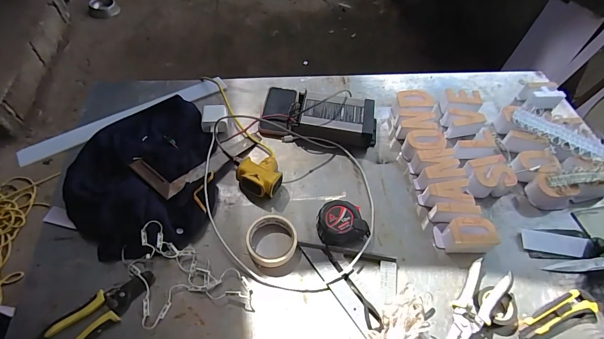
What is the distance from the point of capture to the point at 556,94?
87.5 centimetres

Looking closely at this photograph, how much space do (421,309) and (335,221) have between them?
199 mm

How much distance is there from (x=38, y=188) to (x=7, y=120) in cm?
41.4

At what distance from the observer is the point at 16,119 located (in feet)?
5.577

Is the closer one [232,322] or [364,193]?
[232,322]

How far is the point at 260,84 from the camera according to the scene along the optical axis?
87.3cm

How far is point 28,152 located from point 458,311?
2.878 feet

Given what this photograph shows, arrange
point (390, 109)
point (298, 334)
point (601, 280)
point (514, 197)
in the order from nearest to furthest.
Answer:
point (298, 334)
point (601, 280)
point (514, 197)
point (390, 109)

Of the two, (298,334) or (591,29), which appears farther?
(591,29)

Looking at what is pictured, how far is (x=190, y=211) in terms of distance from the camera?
62.3 cm

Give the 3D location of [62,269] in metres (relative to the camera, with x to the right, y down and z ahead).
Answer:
(-0.414, 0.172, 0.585)

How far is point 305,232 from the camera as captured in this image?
649mm

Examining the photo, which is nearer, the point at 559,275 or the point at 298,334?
the point at 298,334

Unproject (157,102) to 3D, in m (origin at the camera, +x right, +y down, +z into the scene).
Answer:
(-0.343, -0.160, 0.806)

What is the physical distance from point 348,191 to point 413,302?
0.776ft

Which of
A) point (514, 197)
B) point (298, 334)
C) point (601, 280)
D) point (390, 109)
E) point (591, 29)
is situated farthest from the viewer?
point (591, 29)

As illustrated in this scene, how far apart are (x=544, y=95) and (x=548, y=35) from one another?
45.99 inches

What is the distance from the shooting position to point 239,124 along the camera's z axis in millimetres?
769

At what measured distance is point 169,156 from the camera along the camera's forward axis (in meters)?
0.679

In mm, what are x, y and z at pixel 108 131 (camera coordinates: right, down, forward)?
(-407, -79, 712)

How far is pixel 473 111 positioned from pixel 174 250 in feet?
2.382

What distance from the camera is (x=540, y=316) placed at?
56.8 cm

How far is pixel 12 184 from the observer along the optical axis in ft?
5.159
